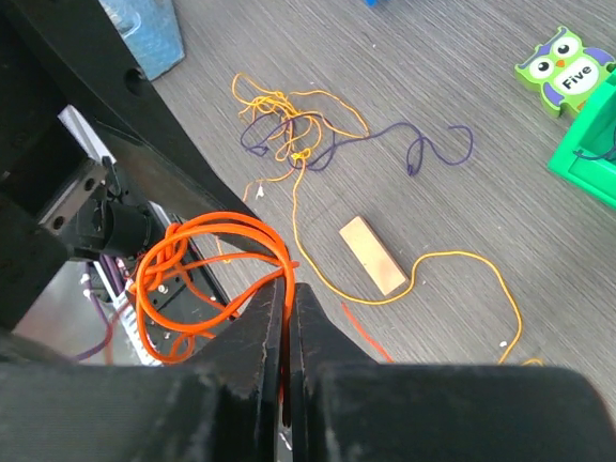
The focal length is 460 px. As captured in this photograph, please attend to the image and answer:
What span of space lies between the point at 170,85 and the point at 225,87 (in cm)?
8.7

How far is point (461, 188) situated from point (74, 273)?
19.48 inches

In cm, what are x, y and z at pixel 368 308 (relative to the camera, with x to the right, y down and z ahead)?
(5.6, 7.2, 43.2)

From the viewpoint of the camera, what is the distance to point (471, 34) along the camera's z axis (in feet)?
1.401

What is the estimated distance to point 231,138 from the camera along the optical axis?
0.528 meters

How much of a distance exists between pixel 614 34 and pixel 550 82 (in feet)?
0.214

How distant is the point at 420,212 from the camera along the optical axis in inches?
16.68

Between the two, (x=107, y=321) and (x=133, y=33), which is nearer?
(x=133, y=33)

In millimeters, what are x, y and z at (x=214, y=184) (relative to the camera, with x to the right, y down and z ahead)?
(-32, -16, 155)

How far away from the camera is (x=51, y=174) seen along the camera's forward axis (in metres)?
0.164

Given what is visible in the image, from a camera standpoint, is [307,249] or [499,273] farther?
[307,249]

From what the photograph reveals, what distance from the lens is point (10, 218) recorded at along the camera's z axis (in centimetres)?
14.7

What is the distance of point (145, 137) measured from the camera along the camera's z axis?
0.463ft

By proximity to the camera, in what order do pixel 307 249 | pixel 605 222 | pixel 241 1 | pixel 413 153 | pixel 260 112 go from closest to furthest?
1. pixel 605 222
2. pixel 413 153
3. pixel 307 249
4. pixel 260 112
5. pixel 241 1

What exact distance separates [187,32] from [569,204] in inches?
18.72

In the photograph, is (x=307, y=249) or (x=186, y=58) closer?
(x=307, y=249)

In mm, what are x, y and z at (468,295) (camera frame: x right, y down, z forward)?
(137, 55, 397)

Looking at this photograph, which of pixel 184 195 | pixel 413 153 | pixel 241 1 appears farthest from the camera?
pixel 241 1

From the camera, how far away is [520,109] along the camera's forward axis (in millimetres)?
400

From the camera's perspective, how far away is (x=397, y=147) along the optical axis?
1.451 ft

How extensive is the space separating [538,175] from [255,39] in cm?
34.0

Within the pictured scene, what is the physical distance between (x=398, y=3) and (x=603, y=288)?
0.320 metres

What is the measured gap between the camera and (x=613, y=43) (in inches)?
14.85
